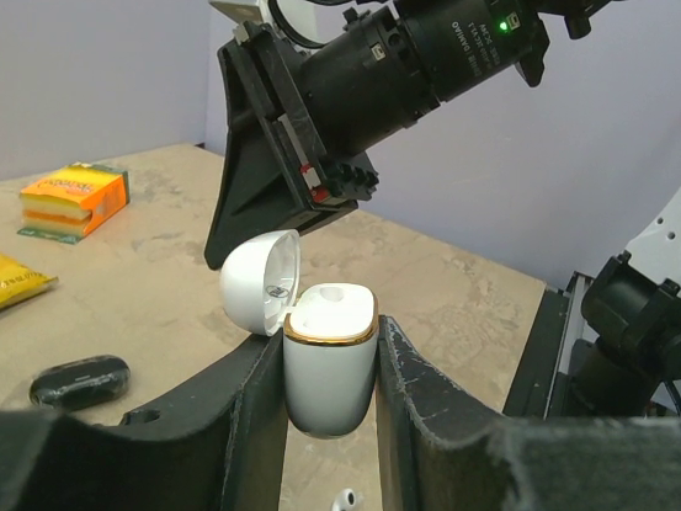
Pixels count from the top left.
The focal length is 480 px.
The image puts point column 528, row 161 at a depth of 68.4cm.
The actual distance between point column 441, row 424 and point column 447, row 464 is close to 3.1cm.
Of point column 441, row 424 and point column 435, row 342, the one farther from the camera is point column 435, row 342.
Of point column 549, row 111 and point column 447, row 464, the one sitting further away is point column 549, row 111.
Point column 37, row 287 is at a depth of 46.6cm.
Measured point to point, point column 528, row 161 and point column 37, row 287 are 62.6cm apart.
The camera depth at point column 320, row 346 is 10.7cm.
